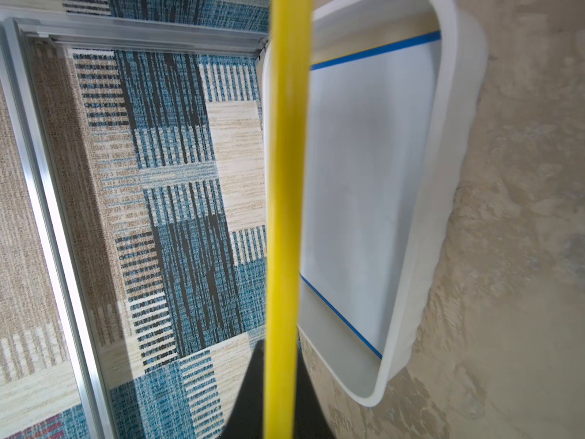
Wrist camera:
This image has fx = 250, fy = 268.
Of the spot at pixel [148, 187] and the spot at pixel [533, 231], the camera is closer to the spot at pixel [533, 231].
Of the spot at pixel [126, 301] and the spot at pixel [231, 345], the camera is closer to the spot at pixel [126, 301].
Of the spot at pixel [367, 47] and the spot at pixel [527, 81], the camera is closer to the spot at pixel [527, 81].
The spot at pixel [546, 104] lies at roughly 16.7 centimetres from the camera.
